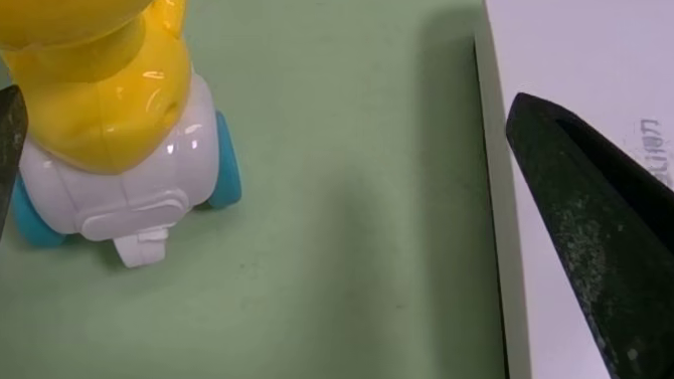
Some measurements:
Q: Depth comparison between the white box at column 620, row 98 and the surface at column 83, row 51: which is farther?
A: The white box at column 620, row 98
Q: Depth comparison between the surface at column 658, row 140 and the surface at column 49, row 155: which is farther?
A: The surface at column 658, row 140
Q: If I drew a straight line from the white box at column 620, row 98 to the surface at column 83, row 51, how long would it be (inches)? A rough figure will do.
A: 5 inches
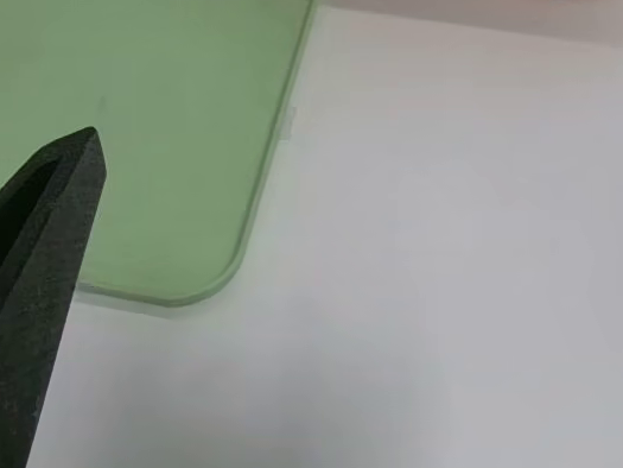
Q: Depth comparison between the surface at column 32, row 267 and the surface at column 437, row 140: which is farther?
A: The surface at column 437, row 140
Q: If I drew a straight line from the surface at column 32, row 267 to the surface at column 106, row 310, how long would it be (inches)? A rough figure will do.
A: 12 inches
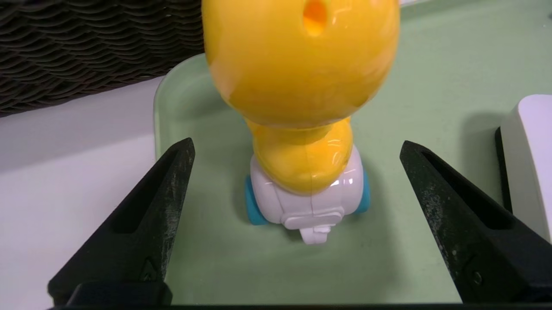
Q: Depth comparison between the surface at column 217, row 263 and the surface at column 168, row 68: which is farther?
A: The surface at column 168, row 68
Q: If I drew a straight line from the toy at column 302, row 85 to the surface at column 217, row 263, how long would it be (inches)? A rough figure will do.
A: 4 inches
